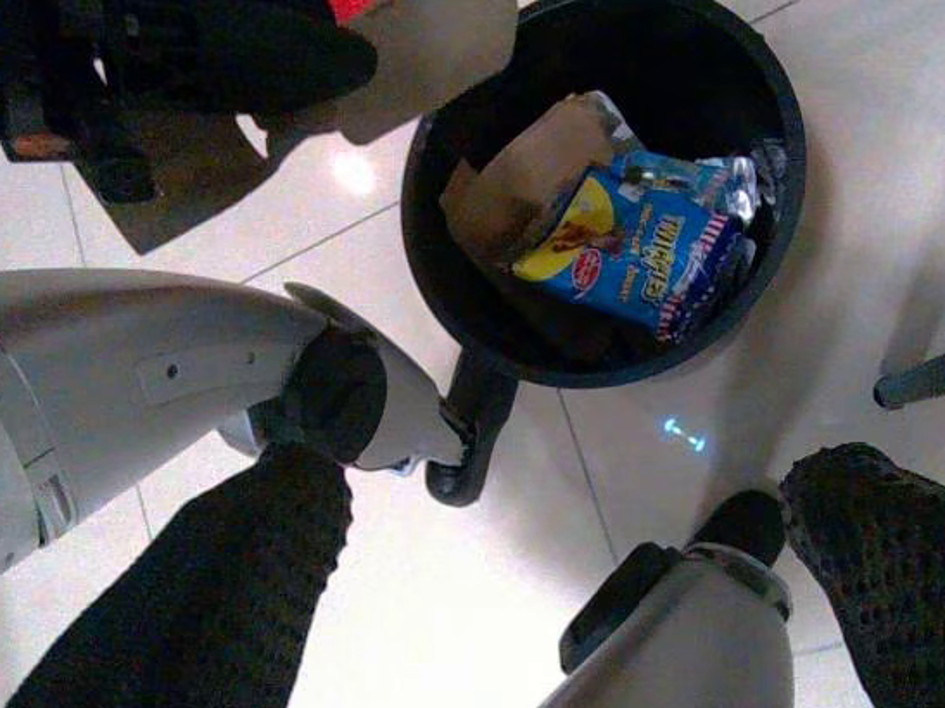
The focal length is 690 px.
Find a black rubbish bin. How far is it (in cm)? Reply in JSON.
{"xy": [641, 44], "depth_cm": 50.0}
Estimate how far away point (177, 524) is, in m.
0.079
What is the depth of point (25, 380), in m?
0.209
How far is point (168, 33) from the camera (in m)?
0.196
